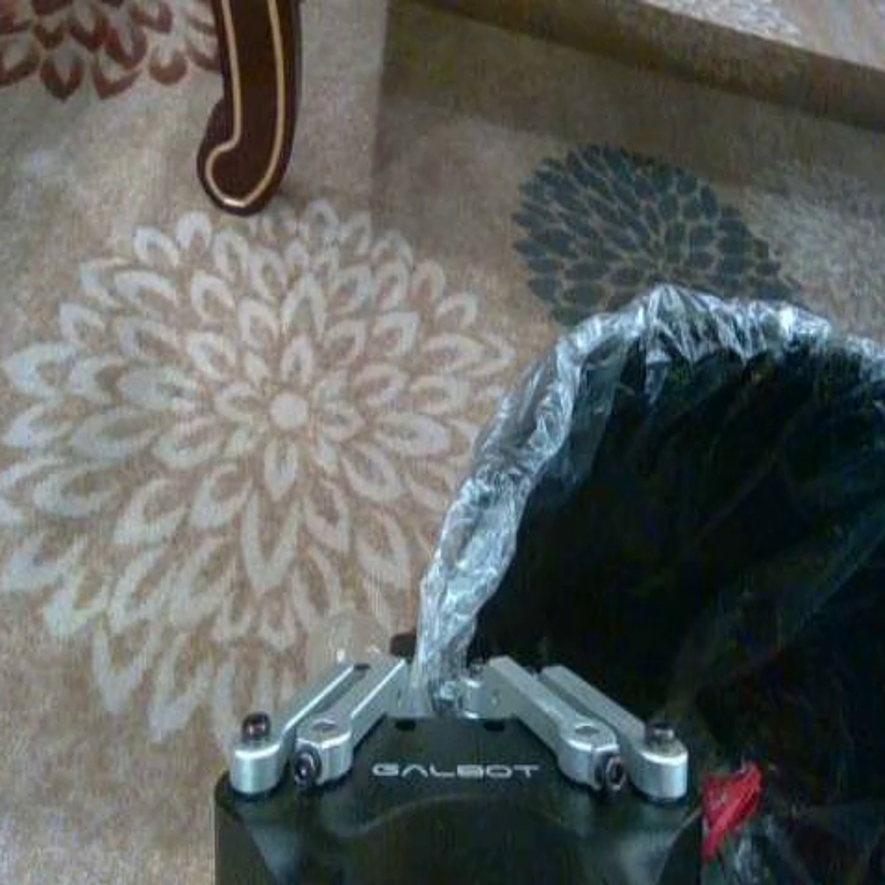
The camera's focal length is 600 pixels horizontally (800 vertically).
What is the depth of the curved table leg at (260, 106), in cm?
53.7
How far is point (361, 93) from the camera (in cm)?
74.8
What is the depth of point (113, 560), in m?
0.420
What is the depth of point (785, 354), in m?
0.204
